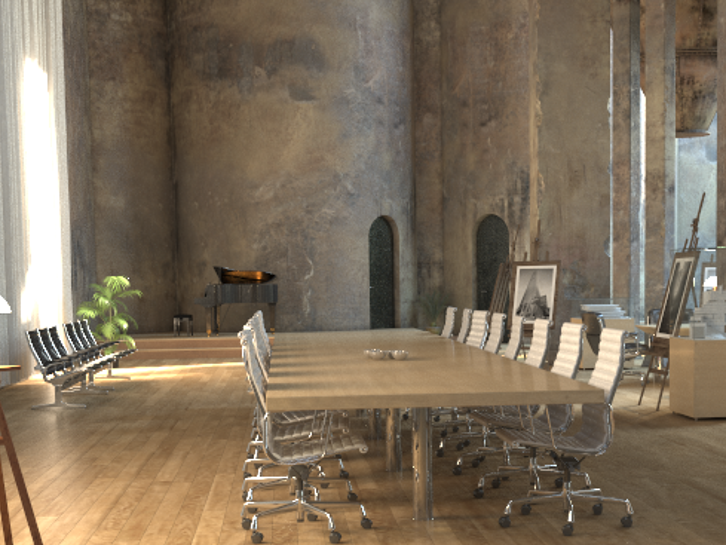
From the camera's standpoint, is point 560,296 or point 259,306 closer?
point 560,296

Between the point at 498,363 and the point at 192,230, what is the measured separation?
18.9m

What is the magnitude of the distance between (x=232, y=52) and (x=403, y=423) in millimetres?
15468

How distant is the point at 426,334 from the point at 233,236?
44.3ft

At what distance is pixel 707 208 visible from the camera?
28.2m

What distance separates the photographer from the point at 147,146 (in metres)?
26.5

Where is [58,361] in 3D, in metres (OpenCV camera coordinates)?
(-3.21, 0.95, 13.83)

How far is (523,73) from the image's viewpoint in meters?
26.2

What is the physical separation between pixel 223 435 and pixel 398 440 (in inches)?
106

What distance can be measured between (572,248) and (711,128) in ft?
33.3

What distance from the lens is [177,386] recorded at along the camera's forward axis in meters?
16.6

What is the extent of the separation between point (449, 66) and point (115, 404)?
15.1m

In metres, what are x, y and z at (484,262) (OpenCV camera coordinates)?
(2.50, -0.20, 26.88)

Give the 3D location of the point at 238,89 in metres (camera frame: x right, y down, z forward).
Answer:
(-2.41, -3.50, 25.84)

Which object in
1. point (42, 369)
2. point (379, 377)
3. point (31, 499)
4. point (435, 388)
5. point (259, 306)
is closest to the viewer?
point (435, 388)

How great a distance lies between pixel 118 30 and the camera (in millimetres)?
26040

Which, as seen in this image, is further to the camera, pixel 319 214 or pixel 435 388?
pixel 319 214

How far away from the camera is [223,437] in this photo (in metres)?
11.0

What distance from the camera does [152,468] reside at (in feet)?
30.1

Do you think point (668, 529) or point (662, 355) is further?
point (662, 355)

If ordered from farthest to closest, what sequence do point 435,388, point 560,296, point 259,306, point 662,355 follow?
point 259,306 > point 560,296 > point 662,355 > point 435,388

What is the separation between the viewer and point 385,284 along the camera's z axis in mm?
26714

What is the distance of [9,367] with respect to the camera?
5.42m
